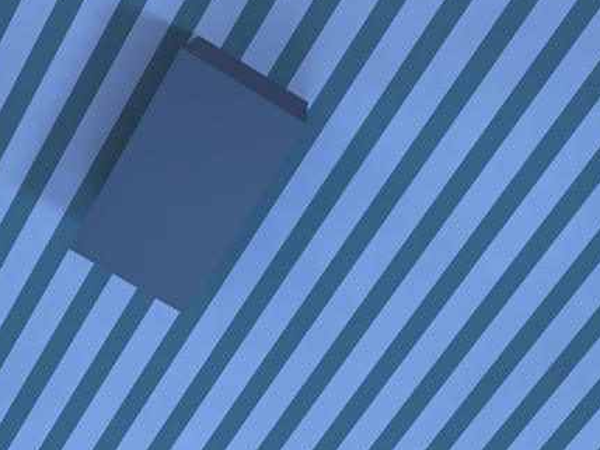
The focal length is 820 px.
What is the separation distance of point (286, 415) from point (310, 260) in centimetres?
6.2

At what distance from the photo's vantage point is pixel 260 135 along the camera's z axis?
23.5 cm

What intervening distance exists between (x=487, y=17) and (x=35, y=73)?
14.7 cm

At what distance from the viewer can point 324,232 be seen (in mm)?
282

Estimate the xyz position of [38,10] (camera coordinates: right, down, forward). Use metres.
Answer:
(-0.084, -0.069, 0.260)

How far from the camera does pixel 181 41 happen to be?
262mm

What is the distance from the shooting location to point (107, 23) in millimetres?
261

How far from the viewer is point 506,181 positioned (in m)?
0.28

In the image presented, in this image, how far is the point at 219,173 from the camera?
0.24 meters

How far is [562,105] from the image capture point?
0.873 feet

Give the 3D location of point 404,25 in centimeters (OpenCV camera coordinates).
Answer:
(3.3, -6.3, 25.9)

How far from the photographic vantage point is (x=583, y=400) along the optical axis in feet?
0.98

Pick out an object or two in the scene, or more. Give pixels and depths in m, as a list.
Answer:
- block (191,174): 0.239 m
